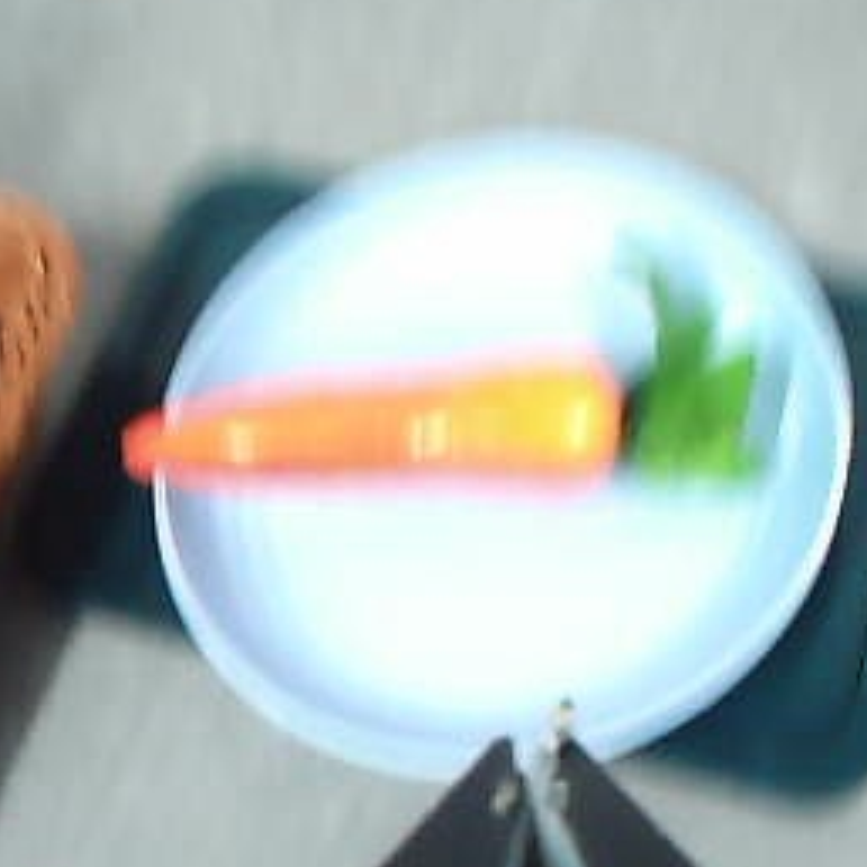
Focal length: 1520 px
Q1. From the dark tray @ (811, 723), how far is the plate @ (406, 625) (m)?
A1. Somewhere around 0.117m.

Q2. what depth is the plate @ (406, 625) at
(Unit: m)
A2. Maybe 0.436m.

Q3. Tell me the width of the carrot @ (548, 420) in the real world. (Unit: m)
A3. Just about 0.026m.

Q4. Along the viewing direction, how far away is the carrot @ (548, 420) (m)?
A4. Estimated at 0.413m.

